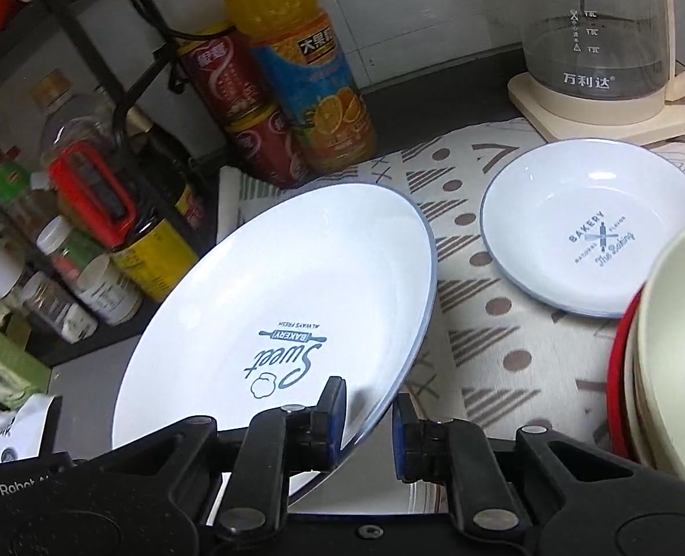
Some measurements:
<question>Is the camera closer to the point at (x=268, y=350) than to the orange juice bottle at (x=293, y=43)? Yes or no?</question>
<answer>yes</answer>
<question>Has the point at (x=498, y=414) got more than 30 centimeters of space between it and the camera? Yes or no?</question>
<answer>no</answer>
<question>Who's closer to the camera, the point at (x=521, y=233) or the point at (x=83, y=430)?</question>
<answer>the point at (x=521, y=233)</answer>
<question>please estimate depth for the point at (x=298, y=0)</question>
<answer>approx. 32 centimeters</answer>
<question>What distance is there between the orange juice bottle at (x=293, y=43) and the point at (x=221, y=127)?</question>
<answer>approx. 13 centimeters</answer>
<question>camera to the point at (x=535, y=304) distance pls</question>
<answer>approx. 27 centimeters</answer>
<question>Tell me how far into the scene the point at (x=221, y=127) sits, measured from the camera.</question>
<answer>approx. 43 centimeters</answer>
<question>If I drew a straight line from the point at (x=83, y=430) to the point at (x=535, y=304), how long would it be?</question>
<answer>approx. 43 centimeters</answer>
